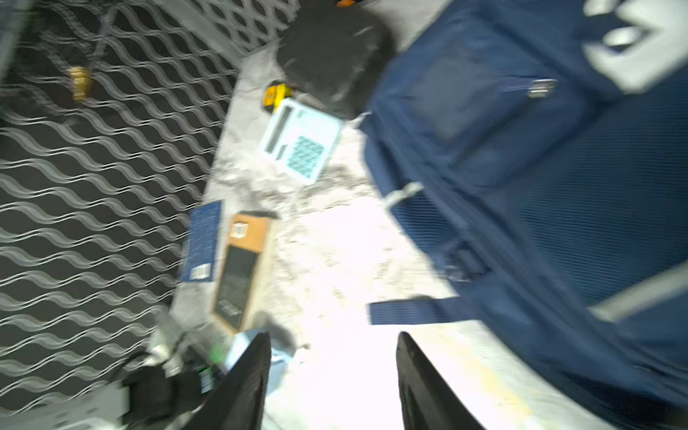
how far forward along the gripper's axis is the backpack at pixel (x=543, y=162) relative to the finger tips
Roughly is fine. Something like 0.14 metres.
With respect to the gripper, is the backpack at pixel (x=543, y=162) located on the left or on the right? Easy: right.
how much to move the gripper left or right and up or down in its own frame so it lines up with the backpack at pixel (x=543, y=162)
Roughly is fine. The gripper should go 0.18 metres right and 0.03 metres up.
